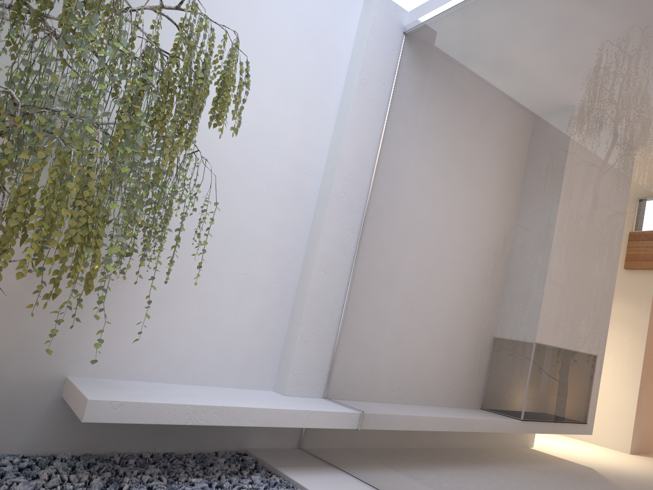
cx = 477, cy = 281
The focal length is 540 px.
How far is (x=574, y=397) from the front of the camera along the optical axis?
2318mm

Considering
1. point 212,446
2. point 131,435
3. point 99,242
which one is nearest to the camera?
point 99,242

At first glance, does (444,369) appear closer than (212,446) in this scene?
Yes

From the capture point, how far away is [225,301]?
11.3 ft

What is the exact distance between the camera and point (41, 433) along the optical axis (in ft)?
9.29

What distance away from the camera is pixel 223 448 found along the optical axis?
3474 millimetres

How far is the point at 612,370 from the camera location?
222 centimetres

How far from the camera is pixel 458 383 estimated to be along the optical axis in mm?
2841

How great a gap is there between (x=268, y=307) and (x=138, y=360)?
0.81 m

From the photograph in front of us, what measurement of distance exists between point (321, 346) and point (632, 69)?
8.52 ft

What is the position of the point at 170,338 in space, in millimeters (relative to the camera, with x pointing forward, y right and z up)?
(3238, -1847, -345)

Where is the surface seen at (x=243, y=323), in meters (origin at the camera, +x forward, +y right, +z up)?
(3.53, -1.54, -0.28)

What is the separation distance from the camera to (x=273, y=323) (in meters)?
3.68

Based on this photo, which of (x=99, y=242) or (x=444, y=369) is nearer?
(x=99, y=242)

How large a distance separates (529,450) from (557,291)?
735 millimetres

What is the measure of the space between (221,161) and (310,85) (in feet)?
2.80

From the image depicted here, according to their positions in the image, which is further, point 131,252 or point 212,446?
point 212,446

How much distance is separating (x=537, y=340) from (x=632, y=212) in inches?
28.5

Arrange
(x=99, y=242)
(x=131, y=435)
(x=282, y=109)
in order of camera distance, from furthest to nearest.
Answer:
(x=282, y=109)
(x=131, y=435)
(x=99, y=242)

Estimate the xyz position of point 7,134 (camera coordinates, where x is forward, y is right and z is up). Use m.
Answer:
(1.85, -1.63, 0.51)

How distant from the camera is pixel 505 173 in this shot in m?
2.95

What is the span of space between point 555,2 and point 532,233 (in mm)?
1336

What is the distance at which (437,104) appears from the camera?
11.7 feet
